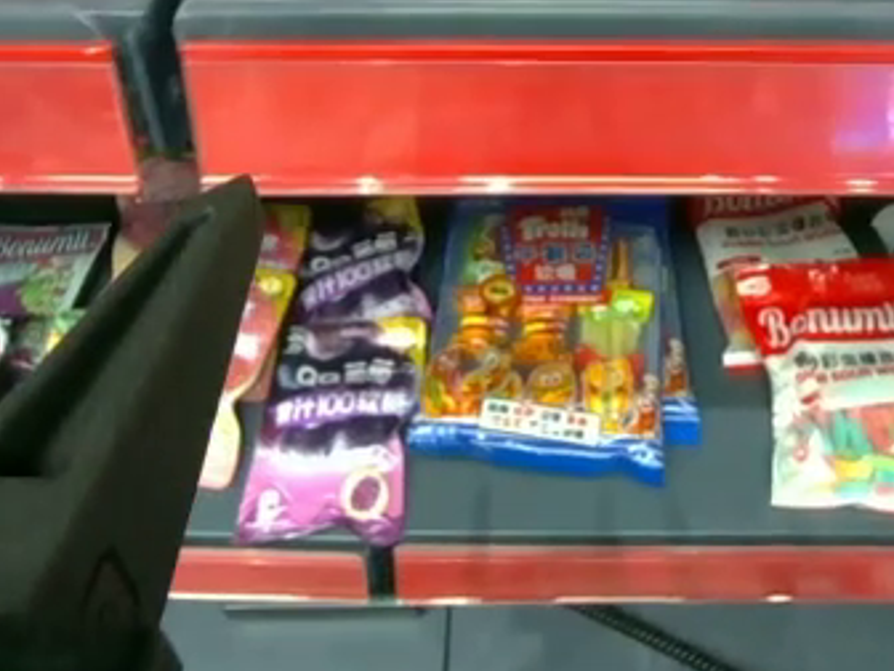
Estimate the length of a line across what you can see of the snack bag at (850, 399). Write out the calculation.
Actual size ~ 16.7 cm
Opposite edges: (828, 264), (869, 508)
Apparent size = sqrt((869 - 828)**2 + (508 - 264)**2) = 247 px
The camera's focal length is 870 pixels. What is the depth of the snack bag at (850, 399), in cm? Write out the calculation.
Depth = focal length * actual size / apparent size = 870 * 16.7 / 247 = 58.8 cm
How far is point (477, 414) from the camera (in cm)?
54.2
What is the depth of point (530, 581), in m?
0.533
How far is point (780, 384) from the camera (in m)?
0.568
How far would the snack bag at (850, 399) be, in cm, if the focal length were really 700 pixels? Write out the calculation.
Depth = focal length * actual size / apparent size = 700 * 16.7 / 247 = 47.3 cm
